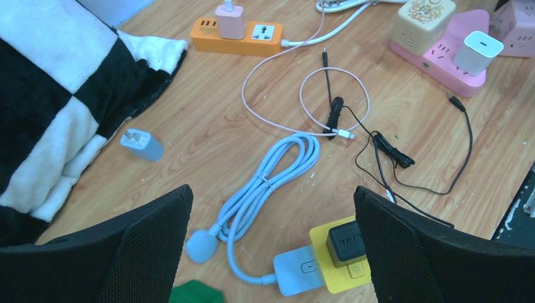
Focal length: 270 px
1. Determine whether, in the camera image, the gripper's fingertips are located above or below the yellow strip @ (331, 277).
above
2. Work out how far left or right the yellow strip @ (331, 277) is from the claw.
right by 5.3 cm
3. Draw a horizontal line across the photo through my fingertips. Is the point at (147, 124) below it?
no
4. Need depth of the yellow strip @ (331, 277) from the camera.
23.8 cm
